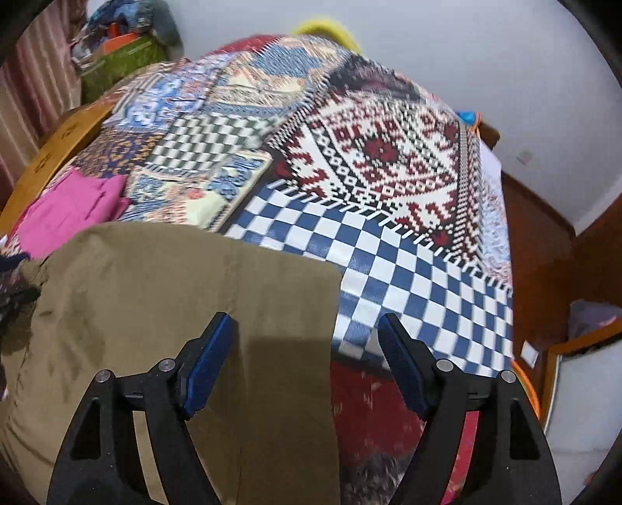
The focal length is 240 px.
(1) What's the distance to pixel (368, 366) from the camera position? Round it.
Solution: 13 cm.
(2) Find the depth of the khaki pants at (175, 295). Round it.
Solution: 13 cm.
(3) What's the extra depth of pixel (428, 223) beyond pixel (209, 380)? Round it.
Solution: 10 cm.
